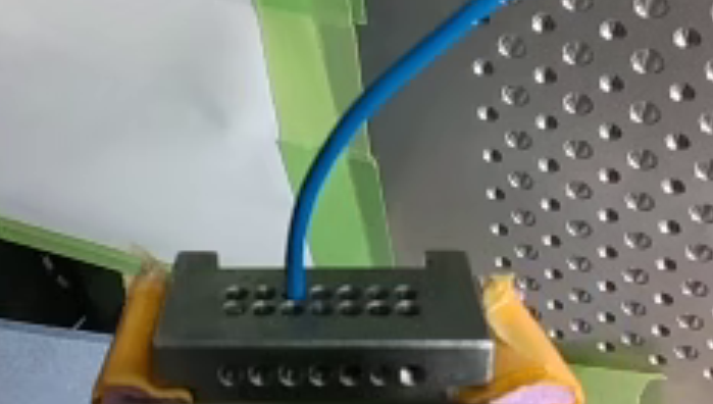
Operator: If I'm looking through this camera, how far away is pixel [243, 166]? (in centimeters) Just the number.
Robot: 40.0
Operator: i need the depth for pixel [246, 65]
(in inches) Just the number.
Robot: 13.8
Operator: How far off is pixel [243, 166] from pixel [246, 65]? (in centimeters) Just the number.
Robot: 6.3
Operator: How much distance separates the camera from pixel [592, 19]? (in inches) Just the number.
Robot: 10.7
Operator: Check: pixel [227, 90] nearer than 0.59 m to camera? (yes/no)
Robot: yes
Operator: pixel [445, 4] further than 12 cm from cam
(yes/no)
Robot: yes
